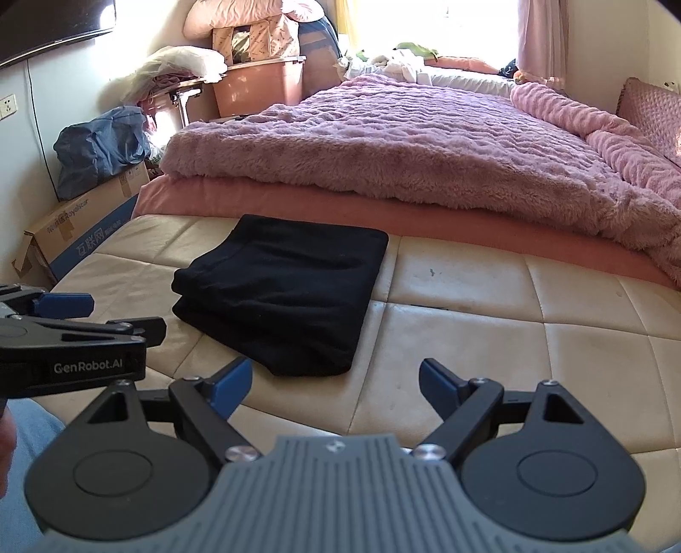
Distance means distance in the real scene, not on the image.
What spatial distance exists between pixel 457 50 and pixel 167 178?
2273mm

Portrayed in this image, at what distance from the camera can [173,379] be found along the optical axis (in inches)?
11.61

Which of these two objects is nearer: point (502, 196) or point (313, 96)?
point (502, 196)

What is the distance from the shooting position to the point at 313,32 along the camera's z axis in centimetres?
156.7

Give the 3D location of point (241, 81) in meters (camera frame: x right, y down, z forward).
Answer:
(-0.582, -1.233, 1.556)

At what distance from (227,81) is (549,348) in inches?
80.58

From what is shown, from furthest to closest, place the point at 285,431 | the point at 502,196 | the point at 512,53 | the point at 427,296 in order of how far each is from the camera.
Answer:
1. the point at 512,53
2. the point at 502,196
3. the point at 427,296
4. the point at 285,431

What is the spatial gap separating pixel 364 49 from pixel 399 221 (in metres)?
2.129

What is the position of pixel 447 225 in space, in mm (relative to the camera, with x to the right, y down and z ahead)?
(173, -99, 484)

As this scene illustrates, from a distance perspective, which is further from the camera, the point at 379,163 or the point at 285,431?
the point at 379,163

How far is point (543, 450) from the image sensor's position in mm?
50

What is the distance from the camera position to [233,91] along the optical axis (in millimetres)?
1612

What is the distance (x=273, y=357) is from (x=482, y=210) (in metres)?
0.412

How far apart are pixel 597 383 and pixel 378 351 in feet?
0.828

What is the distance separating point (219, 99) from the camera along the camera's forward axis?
5.447ft

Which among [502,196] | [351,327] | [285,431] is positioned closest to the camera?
[285,431]

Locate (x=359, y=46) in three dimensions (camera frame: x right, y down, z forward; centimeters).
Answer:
(14.2, -173.1, 180.6)

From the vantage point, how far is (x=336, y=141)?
0.517 metres

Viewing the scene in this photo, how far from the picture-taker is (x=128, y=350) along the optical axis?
0.380 ft

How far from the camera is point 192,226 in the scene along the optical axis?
0.546m

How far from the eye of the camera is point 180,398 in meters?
0.075

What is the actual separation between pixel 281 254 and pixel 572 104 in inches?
58.97

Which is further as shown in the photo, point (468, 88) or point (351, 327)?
point (468, 88)
